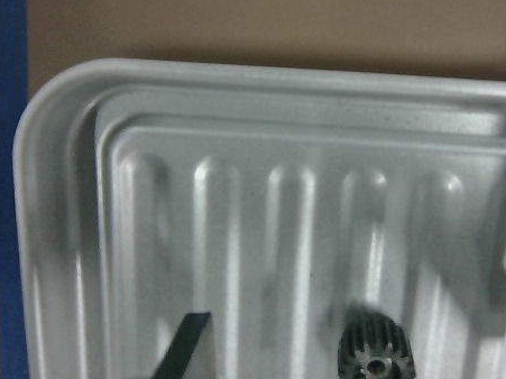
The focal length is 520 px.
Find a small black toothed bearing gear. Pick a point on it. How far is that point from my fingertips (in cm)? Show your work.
Where the fingertips would meet: at (358, 324), depth: about 16.0 cm
Small black toothed bearing gear: at (376, 363), depth: about 14.6 cm
Ahead = object depth - fingertip depth = 14.6 - 16.0 = -1.4 cm
Right of the fingertips: about 0.4 cm
Down from the fingertips: about 0.6 cm
Total distance = sqrt(ahead^2 + right^2 + down^2) = sqrt((-1.4)^2 + 0.4^2 + 0.6^2) = 1.6 cm
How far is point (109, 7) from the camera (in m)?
0.135
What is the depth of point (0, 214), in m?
0.149
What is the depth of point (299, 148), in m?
0.140
